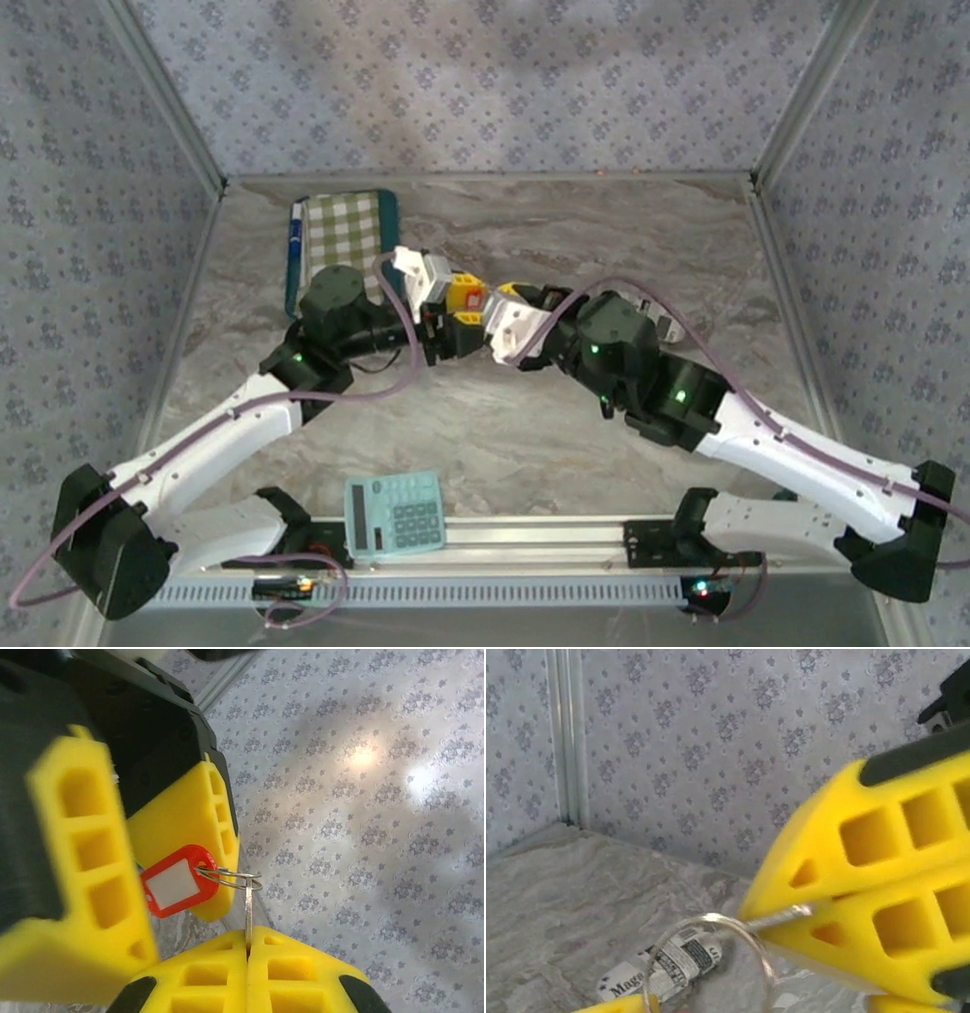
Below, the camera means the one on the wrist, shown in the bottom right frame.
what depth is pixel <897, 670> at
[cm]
I'd estimate 60.1cm.

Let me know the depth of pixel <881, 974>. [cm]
7.9cm from the camera.

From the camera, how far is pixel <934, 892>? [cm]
About 8.4cm from the camera.

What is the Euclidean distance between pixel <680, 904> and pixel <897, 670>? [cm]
Best guess: 46.2cm.

